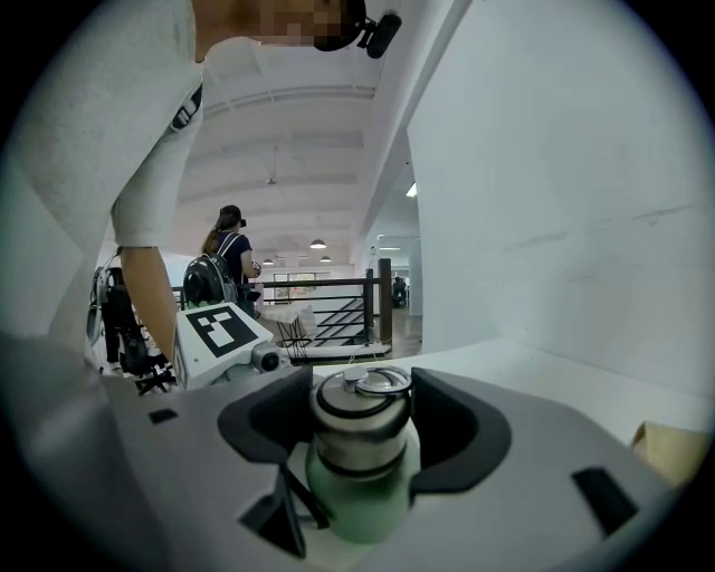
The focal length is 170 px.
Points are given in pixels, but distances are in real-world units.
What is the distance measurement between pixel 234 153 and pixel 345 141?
2141 millimetres

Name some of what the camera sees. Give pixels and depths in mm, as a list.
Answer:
- lid (360, 416): 72 mm

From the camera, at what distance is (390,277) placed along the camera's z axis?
2.19 metres

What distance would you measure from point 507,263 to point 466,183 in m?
0.37

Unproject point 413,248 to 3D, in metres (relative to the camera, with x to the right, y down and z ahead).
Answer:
(1.553, -1.143, 4.770)

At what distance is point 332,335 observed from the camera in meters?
2.47

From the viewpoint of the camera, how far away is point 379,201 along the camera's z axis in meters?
2.33

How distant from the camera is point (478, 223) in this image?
0.53 m

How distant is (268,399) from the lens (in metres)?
0.06

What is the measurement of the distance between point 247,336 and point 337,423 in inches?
4.35

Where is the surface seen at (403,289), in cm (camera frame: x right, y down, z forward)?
(129.8, 7.9, 502.6)

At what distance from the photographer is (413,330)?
3384mm

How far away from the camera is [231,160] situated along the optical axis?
232.9 centimetres

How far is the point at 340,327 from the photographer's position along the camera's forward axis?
2473 mm

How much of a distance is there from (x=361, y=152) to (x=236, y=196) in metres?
3.15

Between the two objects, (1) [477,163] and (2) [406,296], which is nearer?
(1) [477,163]

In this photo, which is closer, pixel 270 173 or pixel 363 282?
pixel 363 282

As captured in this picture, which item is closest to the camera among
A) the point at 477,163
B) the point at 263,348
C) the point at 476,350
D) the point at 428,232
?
the point at 263,348
